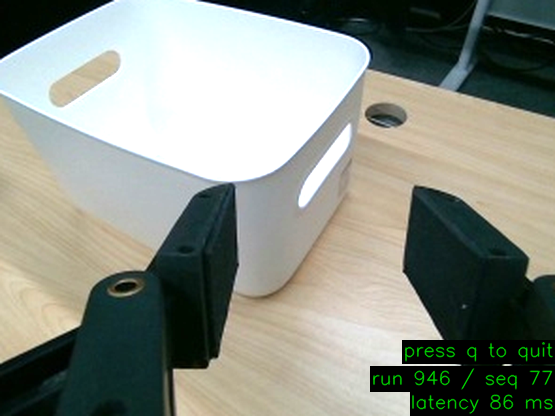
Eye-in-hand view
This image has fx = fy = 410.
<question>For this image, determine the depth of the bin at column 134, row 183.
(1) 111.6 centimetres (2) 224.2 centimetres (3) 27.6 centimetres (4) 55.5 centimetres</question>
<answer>3</answer>
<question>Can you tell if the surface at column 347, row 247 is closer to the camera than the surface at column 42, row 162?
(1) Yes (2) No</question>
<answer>1</answer>
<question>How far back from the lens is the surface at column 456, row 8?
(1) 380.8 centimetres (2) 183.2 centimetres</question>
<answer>2</answer>
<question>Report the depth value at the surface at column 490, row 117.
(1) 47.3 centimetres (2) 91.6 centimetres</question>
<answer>1</answer>
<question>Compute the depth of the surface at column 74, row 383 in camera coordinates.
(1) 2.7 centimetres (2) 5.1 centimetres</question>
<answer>2</answer>
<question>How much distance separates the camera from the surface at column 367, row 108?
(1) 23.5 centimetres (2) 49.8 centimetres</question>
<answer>2</answer>
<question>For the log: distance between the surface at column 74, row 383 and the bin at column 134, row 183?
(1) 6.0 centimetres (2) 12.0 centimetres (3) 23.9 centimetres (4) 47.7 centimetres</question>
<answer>3</answer>
